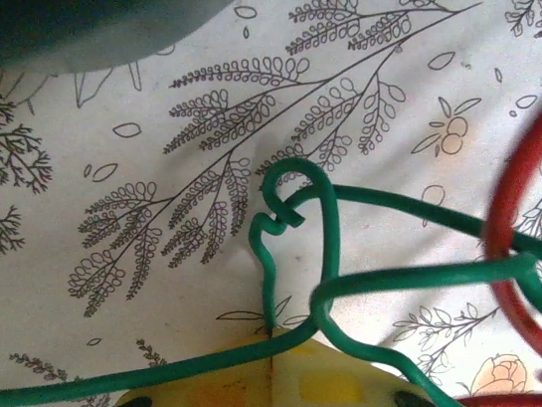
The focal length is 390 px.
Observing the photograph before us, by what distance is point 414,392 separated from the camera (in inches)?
2.49

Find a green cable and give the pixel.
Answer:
(328, 229)

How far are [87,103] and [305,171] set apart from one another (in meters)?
0.048

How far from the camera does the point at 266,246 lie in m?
0.089

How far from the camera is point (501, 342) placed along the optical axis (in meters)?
0.102

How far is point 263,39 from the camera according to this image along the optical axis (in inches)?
3.20

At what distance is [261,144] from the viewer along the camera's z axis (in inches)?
3.35

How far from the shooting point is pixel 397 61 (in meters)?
0.086

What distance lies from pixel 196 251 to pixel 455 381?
0.077 m

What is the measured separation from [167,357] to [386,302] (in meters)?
0.055

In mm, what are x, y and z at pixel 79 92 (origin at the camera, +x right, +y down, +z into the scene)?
(-39, -23, 78)

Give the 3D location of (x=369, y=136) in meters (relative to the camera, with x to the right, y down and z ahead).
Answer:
(0.022, -0.015, 0.088)

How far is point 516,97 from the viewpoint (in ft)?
0.298

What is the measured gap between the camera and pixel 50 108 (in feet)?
0.256

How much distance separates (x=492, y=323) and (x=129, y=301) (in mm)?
92
